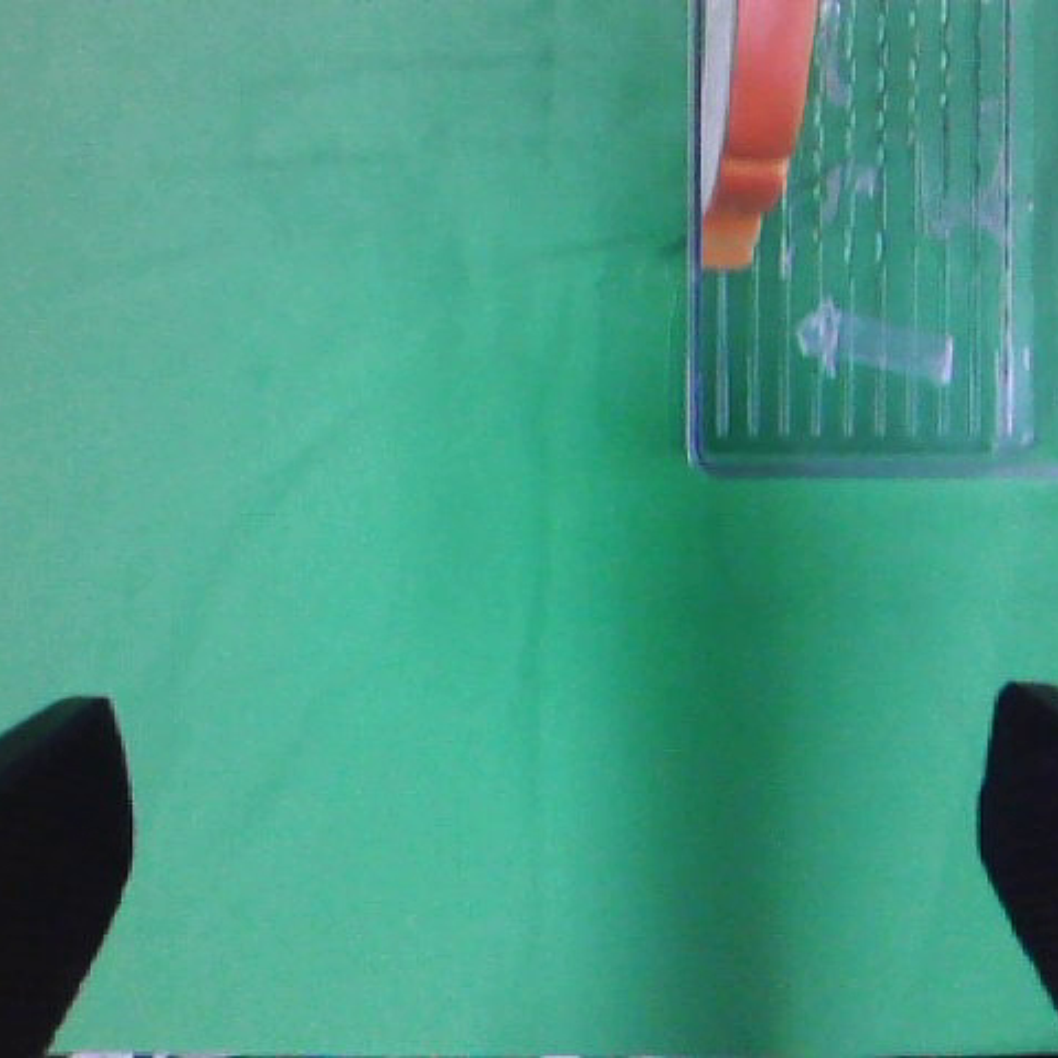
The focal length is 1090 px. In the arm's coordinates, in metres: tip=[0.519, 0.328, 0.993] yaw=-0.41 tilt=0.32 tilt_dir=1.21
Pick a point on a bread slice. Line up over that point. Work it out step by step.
Bread slice: pixel (754, 135)
Going straight down, the gripper lands at: (548, 541)
Error right in the picture ≈ 0.048 m
Error up in the picture ≈ 0.111 m
Picture right, in the arm's axes = (cos(yaw), sin(yaw)) = (cos(-0.41), sin(-0.41)) = (0.917, -0.399)
Picture up, in the arm's axes = (-sin(yaw), cos(yaw)) = (0.399, 0.917)
Move = error right × picture right + error up × picture up = 0.048 × (0.917, -0.399) + 0.111 × (0.399, 0.917) = (0.088, 0.083) m
Target = tip + move = (0.519, 0.328) + (0.088, 0.083) = (0.607, 0.411) m
Distance to move = √(0.088² + 0.083²) = 0.121 m
Lined up already (within 0.02 m)? 0.121 ≥ 0.02, so no
